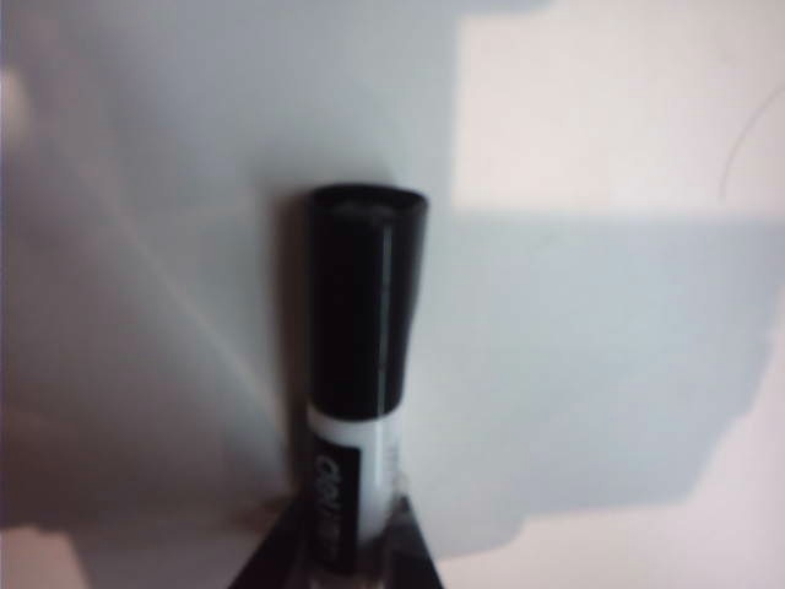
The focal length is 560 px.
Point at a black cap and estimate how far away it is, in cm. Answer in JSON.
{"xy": [366, 230], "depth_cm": 6.8}
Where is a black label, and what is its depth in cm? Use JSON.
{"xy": [334, 463], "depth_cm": 8.4}
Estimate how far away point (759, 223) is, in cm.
9.5
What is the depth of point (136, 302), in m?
0.079
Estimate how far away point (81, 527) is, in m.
0.095
